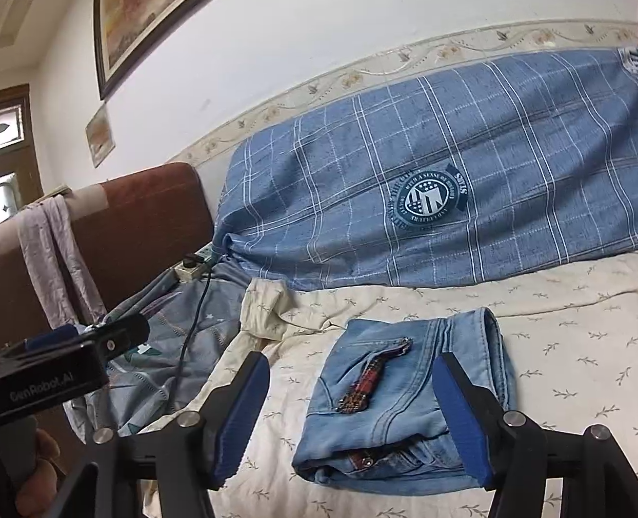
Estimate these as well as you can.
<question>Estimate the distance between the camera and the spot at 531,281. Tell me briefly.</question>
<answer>Looks like 16 in.</answer>
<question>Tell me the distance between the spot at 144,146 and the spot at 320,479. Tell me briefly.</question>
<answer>About 59 in.</answer>
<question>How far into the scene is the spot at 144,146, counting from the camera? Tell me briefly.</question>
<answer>I'd say 49 in.</answer>
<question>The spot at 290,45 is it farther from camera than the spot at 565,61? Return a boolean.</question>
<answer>true</answer>
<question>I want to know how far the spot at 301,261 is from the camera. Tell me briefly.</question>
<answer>The depth is 25 in.</answer>
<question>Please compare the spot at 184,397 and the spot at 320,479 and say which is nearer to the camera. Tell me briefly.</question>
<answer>It looks like the spot at 320,479 is nearer.</answer>
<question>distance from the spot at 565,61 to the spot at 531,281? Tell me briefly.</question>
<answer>Straight line: 18 in.</answer>
